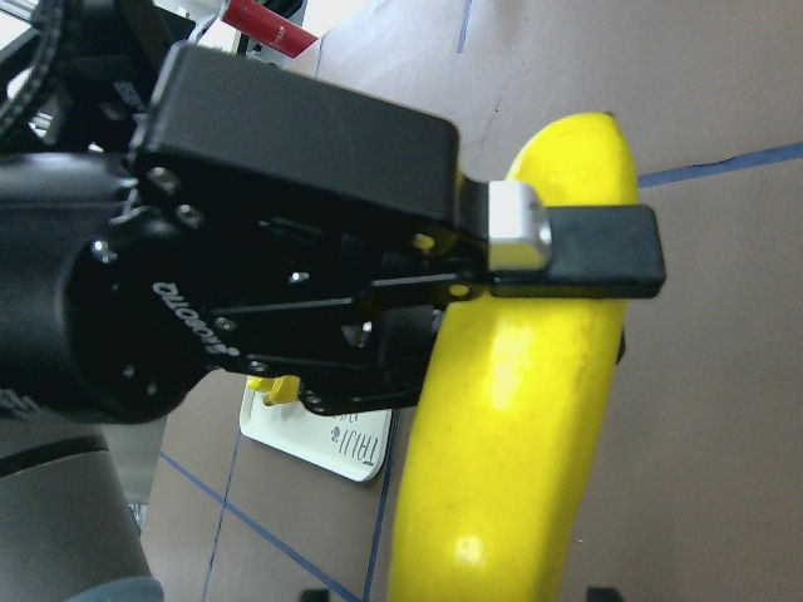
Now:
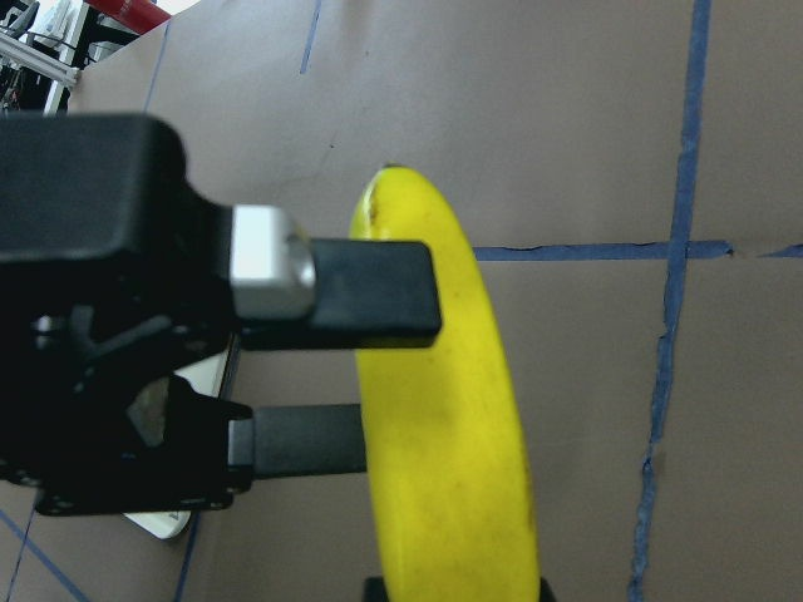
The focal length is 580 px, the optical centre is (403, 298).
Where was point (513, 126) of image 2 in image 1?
[691, 52]
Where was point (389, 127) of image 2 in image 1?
[555, 81]
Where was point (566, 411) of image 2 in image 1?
[780, 308]
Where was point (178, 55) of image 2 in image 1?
[334, 64]
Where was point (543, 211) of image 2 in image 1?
[734, 124]
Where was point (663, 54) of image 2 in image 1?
out of view
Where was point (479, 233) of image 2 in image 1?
[664, 158]
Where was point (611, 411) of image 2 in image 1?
out of view
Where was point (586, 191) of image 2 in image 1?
[781, 96]
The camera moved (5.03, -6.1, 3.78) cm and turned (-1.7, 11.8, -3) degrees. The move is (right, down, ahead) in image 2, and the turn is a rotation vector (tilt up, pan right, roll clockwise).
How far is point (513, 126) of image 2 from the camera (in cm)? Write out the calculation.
Same point in image 1: (691, 52)
Lens distortion: small
Without the rotation = (691, 52) rotated by (1.7, -11.8, 3) degrees = (568, 63)
Disparity in y = 63 − 126 = -63 px
Pixels from centre = 63 − 298 = -235 px
Depth = (focal length × move down − pixels from centre × move ahead) / disparity = (580 × (-6.1) − (-235) × 3.78) / (-63) = (-3538 − (-888.3)) / (-63) = -2649.7 / (-63) = 42.1 cm
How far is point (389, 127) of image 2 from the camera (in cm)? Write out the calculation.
Same point in image 1: (555, 81)
Lens distortion: small
Without the rotation = (555, 81) rotated by (1.7, -11.8, 3) degrees = (444, 74)
Disparity in x = 444 − 389 = 55 px
Pixels from centre = 444 − 403 = 41 px
Depth = (focal length × move right − pixels from centre × move ahead) / disparity = (580 × 5.03 − 41 × 3.78) / 55 = (2917.4 − 154.98) / 55 = 2762.42 / 55 = 50.2 cm
